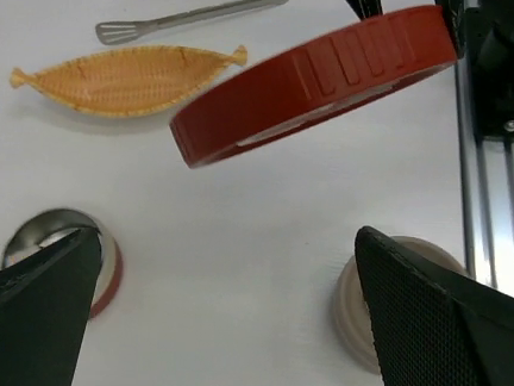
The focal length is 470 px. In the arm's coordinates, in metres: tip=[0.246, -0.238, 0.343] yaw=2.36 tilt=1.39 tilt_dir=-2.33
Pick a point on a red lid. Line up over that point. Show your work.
Red lid: at (378, 55)
Going straight down, the gripper lands at: (267, 374)
Error right in the image ≈ 0.051 m
Error up in the image ≈ 0.045 m
Image right, in the arm's axes = (cos(yaw), sin(yaw)) = (cos(2.36), sin(2.36)) = (-0.710, 0.704)
Image up, in the arm's axes = (-sin(yaw), cos(yaw)) = (-0.704, -0.710)
Move = error right × image right + error up × image up = 0.051 × (-0.710, 0.704) + 0.045 × (-0.704, -0.710) = (-0.068, 0.004) m
Target = tip + move = (0.246, -0.238) + (-0.068, 0.004) = (0.178, -0.234) m
Length of the move = √((-0.068)² + 0.004²) = 0.068 m
Already lined up (within 0.02 m)? 0.068 ≥ 0.02, so no
